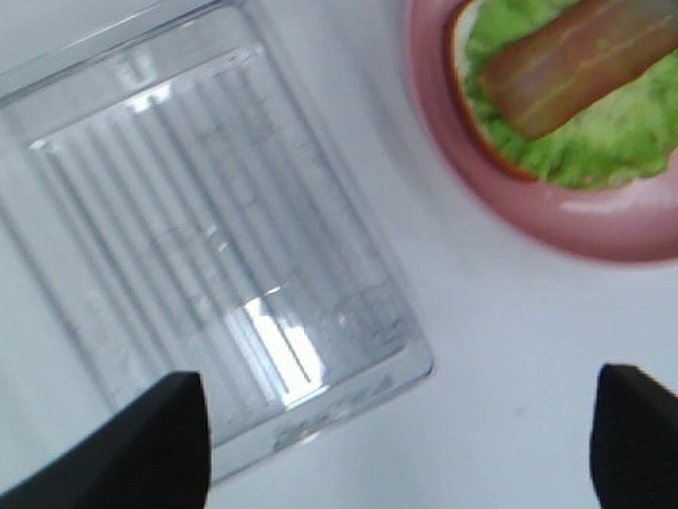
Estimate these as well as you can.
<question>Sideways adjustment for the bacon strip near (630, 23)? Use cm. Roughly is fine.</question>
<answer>11 centimeters to the right, approximately.</answer>
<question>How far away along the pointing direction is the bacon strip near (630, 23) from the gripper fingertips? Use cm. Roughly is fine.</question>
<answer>Roughly 23 centimeters.</answer>
